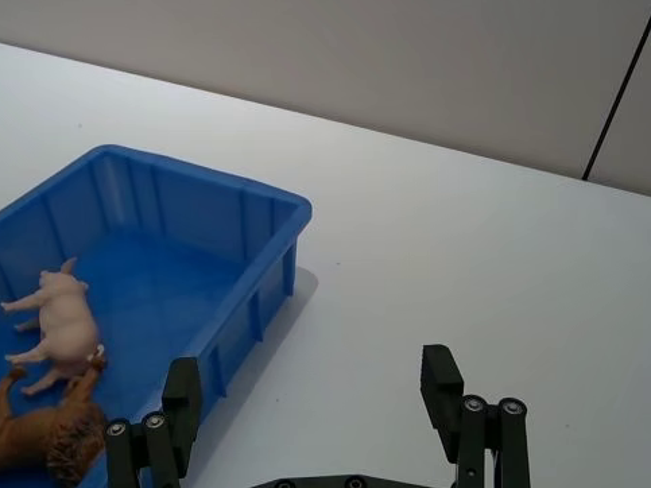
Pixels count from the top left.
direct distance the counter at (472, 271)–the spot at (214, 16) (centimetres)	40
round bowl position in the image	no round bowl in this image
